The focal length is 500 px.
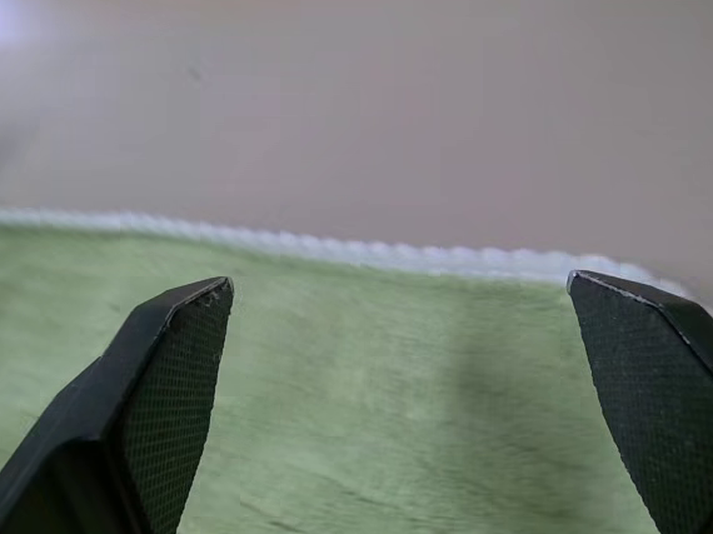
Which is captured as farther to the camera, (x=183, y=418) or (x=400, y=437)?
(x=400, y=437)

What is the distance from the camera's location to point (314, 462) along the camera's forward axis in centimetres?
13.8

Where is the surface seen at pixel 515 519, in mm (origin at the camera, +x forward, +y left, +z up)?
(120, -39, -61)

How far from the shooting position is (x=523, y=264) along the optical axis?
0.156m

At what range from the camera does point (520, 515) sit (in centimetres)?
12.0

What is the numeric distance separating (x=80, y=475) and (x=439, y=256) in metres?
0.129

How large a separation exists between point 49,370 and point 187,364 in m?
0.147

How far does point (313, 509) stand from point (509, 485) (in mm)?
51

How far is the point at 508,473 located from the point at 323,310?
0.247ft

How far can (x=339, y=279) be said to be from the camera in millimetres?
174

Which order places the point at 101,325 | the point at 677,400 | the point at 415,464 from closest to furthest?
the point at 677,400
the point at 415,464
the point at 101,325

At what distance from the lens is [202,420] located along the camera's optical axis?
8.3 centimetres

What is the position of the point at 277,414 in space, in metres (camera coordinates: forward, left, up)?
(0.149, 0.024, -0.044)

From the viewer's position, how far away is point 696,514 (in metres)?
0.064

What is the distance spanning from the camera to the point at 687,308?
7.3 cm

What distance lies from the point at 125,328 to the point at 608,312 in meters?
0.079

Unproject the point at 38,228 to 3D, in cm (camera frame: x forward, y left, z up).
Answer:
(24.8, 16.3, 2.0)

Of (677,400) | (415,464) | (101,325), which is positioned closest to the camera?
(677,400)

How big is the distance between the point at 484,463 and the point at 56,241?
0.715 feet

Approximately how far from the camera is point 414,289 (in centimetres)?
16.3

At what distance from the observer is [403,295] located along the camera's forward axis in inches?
6.42

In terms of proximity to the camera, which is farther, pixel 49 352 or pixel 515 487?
pixel 49 352

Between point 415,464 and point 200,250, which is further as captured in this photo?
point 200,250
